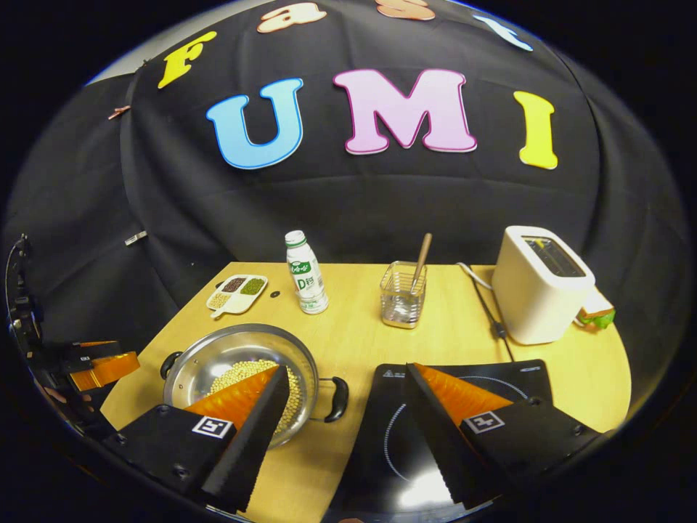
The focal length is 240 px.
### Estimate the real-world distance between point (x=451, y=402) and point (x=172, y=380).
about 16.7 in

### What's nearer the camera in this picture, point (x=429, y=141) or point (x=155, y=259)?
point (x=429, y=141)

### Find the distance between point (x=421, y=152) and the camera.
about 22.6 in

